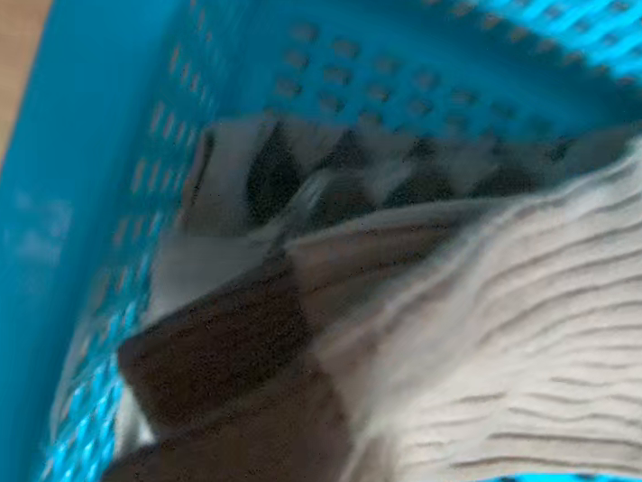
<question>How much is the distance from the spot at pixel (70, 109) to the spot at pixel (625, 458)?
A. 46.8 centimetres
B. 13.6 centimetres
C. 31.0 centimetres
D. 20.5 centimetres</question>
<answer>D.</answer>
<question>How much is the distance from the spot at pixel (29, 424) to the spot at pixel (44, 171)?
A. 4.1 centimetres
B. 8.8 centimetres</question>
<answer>A.</answer>
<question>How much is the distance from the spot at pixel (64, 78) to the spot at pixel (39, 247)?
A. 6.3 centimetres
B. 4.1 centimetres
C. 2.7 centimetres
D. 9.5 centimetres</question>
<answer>C.</answer>
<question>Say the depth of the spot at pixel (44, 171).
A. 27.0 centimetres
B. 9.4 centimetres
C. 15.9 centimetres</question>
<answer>B.</answer>
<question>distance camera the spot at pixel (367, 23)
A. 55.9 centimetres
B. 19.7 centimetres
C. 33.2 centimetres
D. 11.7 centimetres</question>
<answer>B.</answer>
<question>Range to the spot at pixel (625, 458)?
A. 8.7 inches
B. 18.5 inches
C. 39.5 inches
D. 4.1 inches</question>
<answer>A.</answer>
